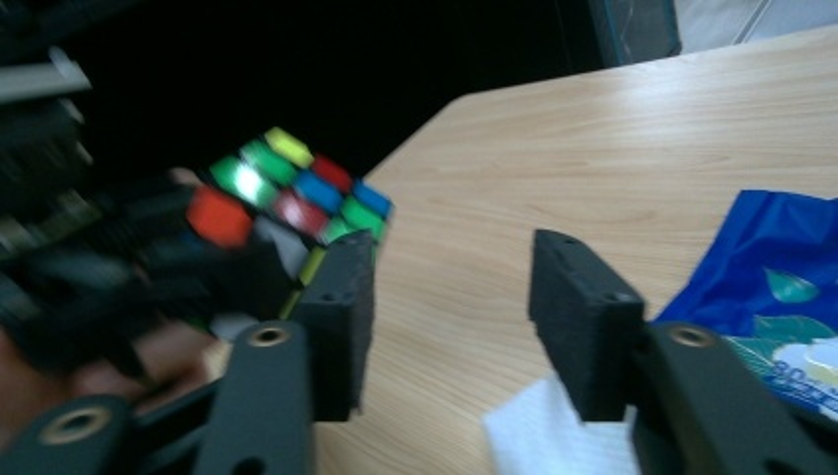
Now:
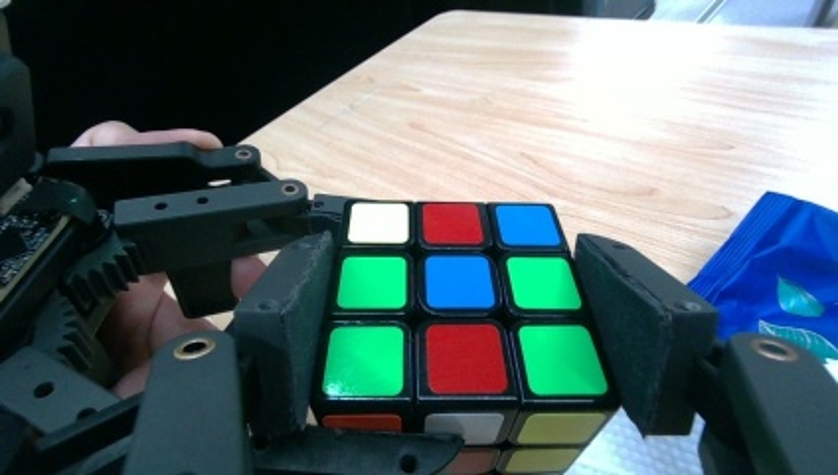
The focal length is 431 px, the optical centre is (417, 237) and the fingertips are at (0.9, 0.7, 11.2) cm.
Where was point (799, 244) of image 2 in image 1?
[777, 233]
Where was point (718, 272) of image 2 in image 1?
[705, 275]
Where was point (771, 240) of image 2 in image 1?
[749, 234]
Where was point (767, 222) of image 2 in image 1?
[746, 218]
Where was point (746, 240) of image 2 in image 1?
[729, 240]
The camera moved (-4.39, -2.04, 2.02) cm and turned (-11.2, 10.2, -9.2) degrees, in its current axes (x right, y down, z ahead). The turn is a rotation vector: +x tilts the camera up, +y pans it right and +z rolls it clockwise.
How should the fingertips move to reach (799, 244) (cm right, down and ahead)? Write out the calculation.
Same point in image 1: (777, 233)
Lens distortion: small
With the camera's turn undone = (777, 233) rotated by (11.2, -10.2, 9.2) degrees = (668, 199)
Shift in x = 668 - 799 = -131 px
Pixels from centre = 668 - 417 = 251 px
Depth = (focal length * move right - pixels from centre * move ahead) / shift = (431 * (-4.39) - 251 * 2.02) / (-131) = (-1892.09 - 507.02) / (-131) = -2399.11 / (-131) = 18.3 cm
Right of the camera ≈ 16.4 cm
Down from the camera ≈ 0.3 cm
Offset = (right, down, depth) - fingertips = (16.4, 0.3, 18.3) - (0.9, 0.7, 11.2) = (15.5, -0.4, 7.1) cm
Would the fingertips close on that exact spot? no
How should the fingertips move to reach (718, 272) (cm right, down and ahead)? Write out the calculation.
Same point in image 1: (705, 275)
Lens distortion: small
With the camera's turn undone = (705, 275) rotated by (11.2, -10.2, 9.2) degrees = (601, 226)
Shift in x = 601 - 718 = -117 px
Pixels from centre = 601 - 417 = 184 px
Depth = (focal length * move right - pixels from centre * move ahead) / shift = (431 * (-4.39) - 184 * 2.02) / (-117) = (-1892.09 - 371.68) / (-117) = -2263.77 / (-117) = 19.3 cm
Right of the camera = (x - centre x) * depth / focal length = (718 - 417) * 19.3 / 431 = 13.5 cm
Down from the camera = (y - centre y) * depth / focal length = (272 - 237) * 19.3 / 431 = 1.6 cm
Offset = (right, down, depth) - fingertips = (13.5, 1.6, 19.3) - (0.9, 0.7, 11.2) = (12.6, 0.9, 8.1) cm
Would the fingertips close on that exact spot? no
